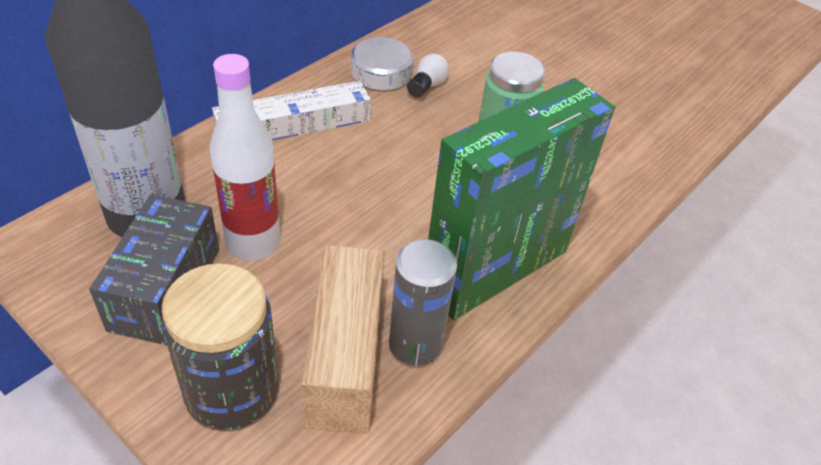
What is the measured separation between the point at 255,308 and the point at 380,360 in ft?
0.58

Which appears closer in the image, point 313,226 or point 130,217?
point 130,217

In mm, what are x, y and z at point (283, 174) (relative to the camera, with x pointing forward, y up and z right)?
(898, 69, -153)

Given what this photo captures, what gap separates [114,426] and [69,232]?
251mm

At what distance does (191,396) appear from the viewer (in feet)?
2.09

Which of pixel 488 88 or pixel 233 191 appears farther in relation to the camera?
pixel 488 88

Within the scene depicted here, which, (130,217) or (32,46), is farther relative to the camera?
(32,46)

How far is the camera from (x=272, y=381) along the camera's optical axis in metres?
0.66

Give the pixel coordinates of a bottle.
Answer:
(243, 166)

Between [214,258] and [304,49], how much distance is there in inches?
33.68

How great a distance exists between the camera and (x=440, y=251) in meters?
0.66

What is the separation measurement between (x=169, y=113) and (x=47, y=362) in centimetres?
56.5

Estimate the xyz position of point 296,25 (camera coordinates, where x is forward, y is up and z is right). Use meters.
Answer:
(1.496, 0.413, -0.227)

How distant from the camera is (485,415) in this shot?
58.92 inches

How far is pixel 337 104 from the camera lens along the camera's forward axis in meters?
0.94

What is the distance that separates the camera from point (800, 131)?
219.6 cm

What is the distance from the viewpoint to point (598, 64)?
1102 mm

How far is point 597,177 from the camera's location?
3.067 ft
